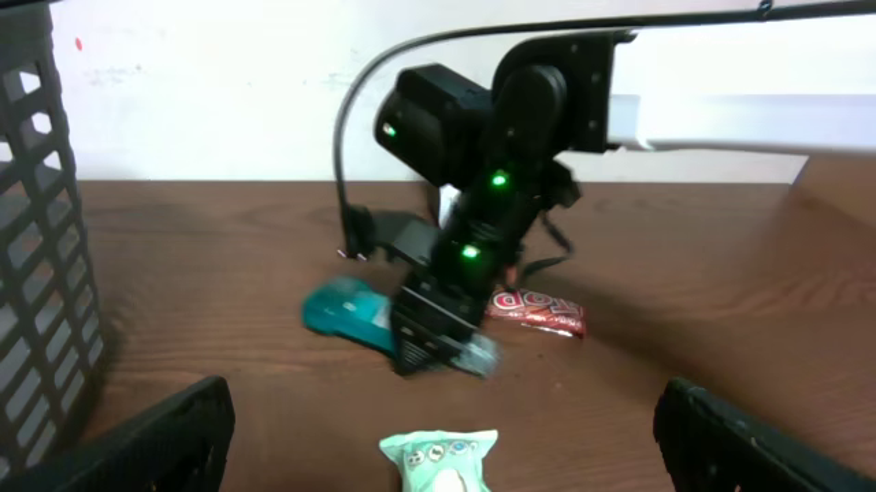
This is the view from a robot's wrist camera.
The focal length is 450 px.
(1) How far ahead of your fingertips is the red-orange candy wrapper, counting only the way the gripper faces in m? Return JSON.
Solution: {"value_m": 0.319}
(2) What left-right and up-down translation of the end effector aligns it with the teal packet @ (x=435, y=457), leaving depth alone in m? Return JSON. Positive means left and down.
Solution: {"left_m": 0.003, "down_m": 0.191}
(3) What's the lateral misalignment of the red-orange candy wrapper relative to the jaws in m? Return JSON. Count left as positive.
Solution: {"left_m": -0.107}
